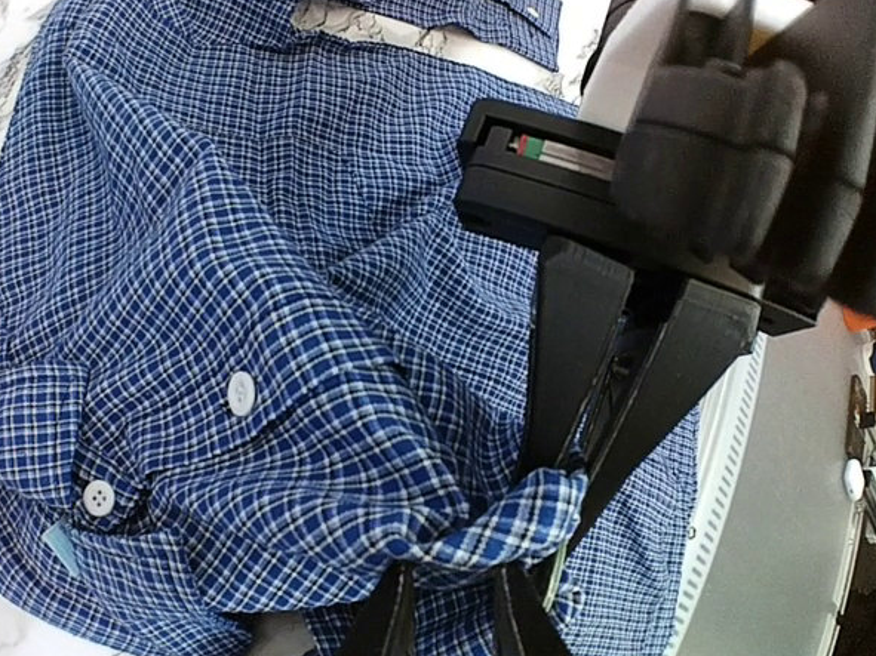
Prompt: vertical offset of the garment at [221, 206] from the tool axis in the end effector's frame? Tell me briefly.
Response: It's 0.06 m up in the gripper's frame.

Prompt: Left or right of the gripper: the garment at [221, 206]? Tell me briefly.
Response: Left, that's it.

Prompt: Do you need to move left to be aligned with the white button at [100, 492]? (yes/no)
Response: yes

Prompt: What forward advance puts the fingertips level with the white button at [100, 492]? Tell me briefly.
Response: 0.04 m in the pointing direction.

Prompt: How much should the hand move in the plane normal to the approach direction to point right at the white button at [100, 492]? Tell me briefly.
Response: It's 0.12 m left and 0.02 m down.

